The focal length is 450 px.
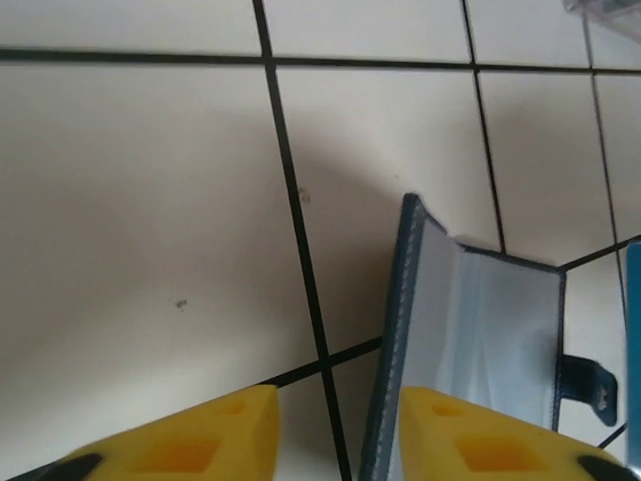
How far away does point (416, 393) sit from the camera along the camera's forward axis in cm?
8.4

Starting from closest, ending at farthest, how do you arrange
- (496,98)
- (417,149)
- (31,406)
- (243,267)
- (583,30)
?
(31,406) < (243,267) < (417,149) < (496,98) < (583,30)

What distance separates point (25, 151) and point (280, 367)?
3.57 inches

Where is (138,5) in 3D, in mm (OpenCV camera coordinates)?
(-50, -65, 125)

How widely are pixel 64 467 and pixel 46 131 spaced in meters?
0.084

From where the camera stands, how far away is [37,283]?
0.110 metres

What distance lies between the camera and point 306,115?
5.95 inches

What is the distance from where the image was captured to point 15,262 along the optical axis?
0.108 meters

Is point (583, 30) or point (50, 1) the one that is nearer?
point (50, 1)

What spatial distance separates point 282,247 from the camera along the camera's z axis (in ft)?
0.474

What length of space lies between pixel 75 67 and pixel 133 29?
0.76 inches

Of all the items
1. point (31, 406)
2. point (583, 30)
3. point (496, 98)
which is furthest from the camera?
point (583, 30)

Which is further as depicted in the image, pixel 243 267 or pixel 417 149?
pixel 417 149

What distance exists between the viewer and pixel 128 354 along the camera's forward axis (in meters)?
0.120

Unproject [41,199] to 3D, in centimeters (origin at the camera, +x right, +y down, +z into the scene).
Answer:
(-6.8, -1.0, 11.2)

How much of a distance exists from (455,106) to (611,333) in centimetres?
16.2

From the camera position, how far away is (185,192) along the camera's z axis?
129 mm

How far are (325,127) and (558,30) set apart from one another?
0.527ft

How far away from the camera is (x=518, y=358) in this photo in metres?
0.192

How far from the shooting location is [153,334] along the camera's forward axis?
0.123 meters

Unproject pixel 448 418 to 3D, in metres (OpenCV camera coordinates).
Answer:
(0.021, 0.030, 0.074)

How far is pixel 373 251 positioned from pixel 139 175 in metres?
0.081

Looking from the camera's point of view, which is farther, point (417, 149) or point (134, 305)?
point (417, 149)
